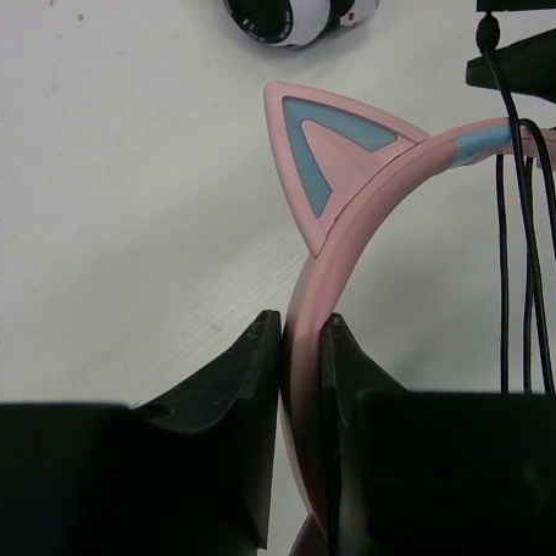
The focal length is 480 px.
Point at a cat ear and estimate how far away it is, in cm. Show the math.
Position in the image: (331, 140)
Opposite edges: (265, 93), (362, 187)
Apparent size = √((362 - 265)² + (187 - 93)²) = 135 px
True size ≈ 3.9 cm
Depth = focal length × true size / apparent size = 480 × 3.9 / 135 = 13.9 cm
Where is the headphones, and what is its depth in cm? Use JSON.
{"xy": [284, 7], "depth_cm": 35.2}
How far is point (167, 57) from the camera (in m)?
0.40
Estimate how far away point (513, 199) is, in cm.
40.9
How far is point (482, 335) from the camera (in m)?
0.38
